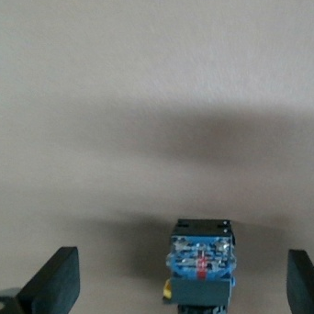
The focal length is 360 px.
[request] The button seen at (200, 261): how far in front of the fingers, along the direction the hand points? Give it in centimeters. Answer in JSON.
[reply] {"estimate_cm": 1.3}
